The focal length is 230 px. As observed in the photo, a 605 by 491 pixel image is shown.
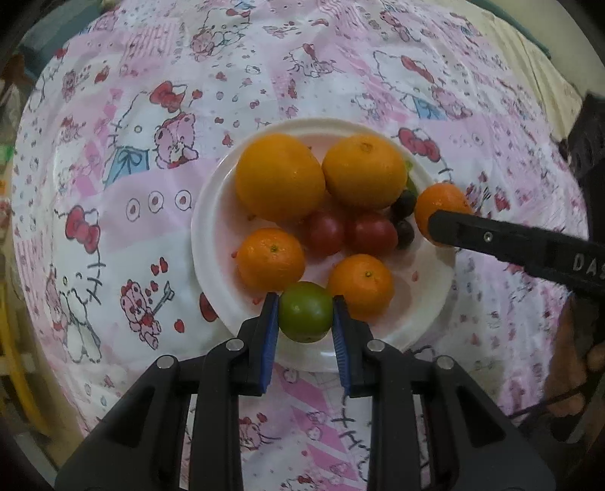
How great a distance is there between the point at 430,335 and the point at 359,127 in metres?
0.19

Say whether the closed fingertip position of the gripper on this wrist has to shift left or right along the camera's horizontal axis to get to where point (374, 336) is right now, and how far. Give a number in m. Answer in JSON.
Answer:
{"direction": "right", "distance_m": 0.048}

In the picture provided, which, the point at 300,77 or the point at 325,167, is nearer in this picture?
the point at 325,167

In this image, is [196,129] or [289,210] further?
[196,129]

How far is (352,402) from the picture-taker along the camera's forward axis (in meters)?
0.14

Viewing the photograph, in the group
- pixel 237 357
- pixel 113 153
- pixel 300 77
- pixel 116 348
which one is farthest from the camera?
pixel 300 77

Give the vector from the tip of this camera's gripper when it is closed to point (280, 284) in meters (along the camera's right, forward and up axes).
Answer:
(-0.014, 0.009, 0.009)

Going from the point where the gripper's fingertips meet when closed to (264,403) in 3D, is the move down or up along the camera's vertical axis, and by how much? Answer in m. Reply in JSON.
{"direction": "down", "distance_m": 0.083}

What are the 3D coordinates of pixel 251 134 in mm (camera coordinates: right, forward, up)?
(-41, 166, 85)

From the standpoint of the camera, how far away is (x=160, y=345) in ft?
0.45

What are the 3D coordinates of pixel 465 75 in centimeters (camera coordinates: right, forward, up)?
(24.4, 21.7, 25.2)

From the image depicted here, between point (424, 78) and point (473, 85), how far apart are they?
87 mm

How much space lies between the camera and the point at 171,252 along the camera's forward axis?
0.487 ft

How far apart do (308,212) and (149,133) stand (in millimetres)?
168

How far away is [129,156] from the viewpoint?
15.5 centimetres

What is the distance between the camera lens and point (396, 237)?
16.0cm

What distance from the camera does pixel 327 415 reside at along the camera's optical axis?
141 millimetres

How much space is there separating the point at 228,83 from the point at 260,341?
22.7 centimetres

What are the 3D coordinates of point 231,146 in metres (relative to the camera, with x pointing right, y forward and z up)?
(-0.060, 0.178, 0.081)

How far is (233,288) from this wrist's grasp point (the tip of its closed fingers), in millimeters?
48

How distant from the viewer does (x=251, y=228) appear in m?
0.17

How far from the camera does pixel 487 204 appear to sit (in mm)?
202

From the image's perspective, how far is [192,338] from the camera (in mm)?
142

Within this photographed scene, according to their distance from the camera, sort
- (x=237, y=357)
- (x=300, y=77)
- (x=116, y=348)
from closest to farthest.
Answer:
(x=237, y=357) → (x=116, y=348) → (x=300, y=77)

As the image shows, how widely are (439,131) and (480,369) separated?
246mm

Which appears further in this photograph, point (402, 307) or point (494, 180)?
point (494, 180)

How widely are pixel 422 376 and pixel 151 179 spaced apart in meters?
0.21
